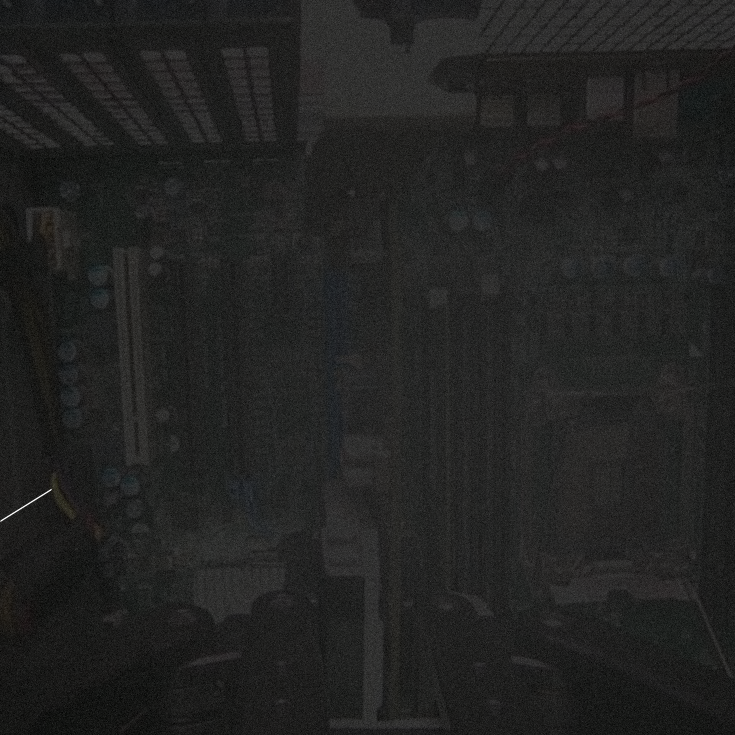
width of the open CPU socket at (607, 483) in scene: 7.7 centimeters
